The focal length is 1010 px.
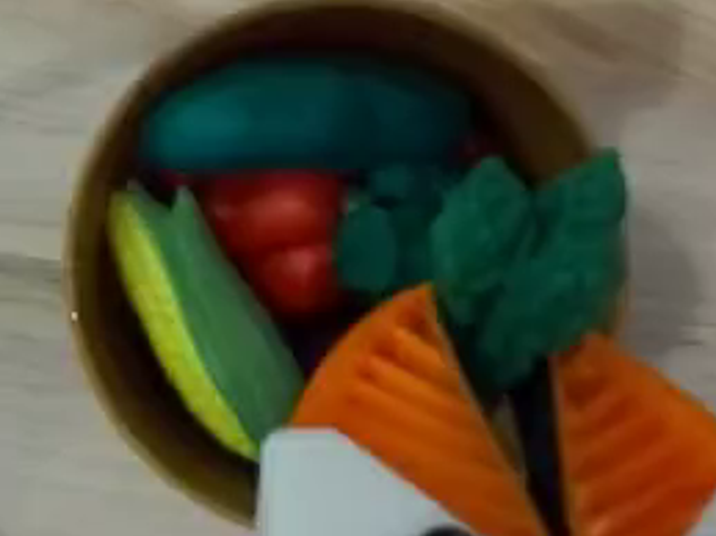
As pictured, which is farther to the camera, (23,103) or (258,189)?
(23,103)

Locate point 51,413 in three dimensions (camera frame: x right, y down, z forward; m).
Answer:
(-0.111, 0.052, 0.351)

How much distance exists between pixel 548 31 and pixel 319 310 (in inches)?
5.76

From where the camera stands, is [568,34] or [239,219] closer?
[239,219]

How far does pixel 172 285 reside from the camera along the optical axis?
0.864 ft

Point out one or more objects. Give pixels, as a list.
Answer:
- vegetable (515,252)

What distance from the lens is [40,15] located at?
361mm

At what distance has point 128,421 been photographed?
261 millimetres

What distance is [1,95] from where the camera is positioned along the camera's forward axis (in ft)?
1.18

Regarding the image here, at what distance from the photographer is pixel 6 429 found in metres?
0.35

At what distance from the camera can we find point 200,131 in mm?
270

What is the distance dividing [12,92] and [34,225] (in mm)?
49

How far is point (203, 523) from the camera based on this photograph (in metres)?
0.35

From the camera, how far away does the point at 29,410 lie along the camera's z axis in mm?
350

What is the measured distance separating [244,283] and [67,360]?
0.11m

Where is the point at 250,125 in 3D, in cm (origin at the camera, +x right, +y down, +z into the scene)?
(-2.9, -3.8, 26.9)

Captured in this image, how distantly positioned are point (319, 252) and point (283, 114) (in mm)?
38

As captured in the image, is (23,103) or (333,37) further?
(23,103)
